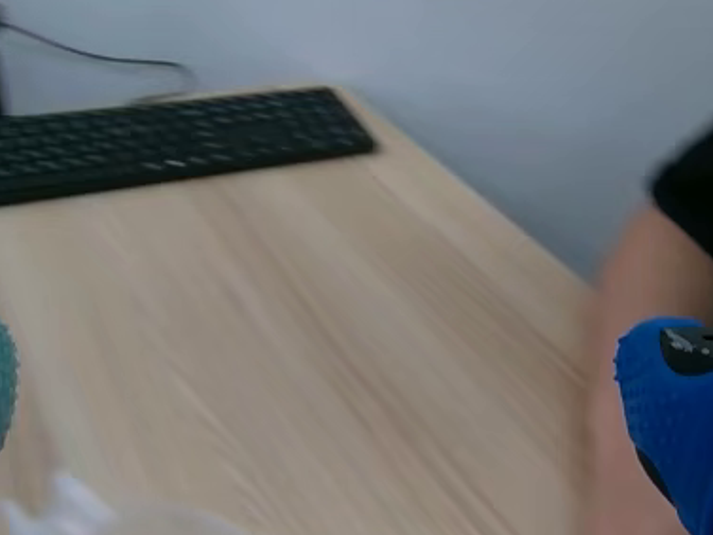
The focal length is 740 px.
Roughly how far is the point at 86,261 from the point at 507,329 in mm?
302

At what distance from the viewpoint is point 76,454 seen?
395 mm

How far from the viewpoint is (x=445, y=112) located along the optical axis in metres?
0.806

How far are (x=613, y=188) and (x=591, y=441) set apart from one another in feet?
1.419

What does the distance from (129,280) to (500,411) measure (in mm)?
267

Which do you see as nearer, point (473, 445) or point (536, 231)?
point (473, 445)

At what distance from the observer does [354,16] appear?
778mm

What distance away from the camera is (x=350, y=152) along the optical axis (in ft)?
2.280

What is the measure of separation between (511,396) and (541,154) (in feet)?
1.341

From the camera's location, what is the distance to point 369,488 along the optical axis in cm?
39.5

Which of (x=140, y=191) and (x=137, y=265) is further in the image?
(x=140, y=191)

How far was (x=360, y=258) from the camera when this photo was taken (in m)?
0.569

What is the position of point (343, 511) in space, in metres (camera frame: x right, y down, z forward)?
(-0.007, 0.128, 0.381)

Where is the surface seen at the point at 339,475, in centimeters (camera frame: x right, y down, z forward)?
(-0.9, 11.4, 40.0)

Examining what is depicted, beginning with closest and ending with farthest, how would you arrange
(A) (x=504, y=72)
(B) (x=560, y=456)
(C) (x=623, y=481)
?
(C) (x=623, y=481)
(B) (x=560, y=456)
(A) (x=504, y=72)

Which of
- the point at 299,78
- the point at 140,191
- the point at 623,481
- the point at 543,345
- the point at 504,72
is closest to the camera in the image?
the point at 623,481

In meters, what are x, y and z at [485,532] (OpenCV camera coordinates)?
(0.068, 0.140, 0.379)

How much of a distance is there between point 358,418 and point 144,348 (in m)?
0.142

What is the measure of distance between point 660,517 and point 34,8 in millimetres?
831

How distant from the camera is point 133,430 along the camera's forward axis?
412mm

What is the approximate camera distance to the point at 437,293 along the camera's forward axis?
1.777 ft

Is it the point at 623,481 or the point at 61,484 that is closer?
the point at 61,484

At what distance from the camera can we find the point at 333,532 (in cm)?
37.1
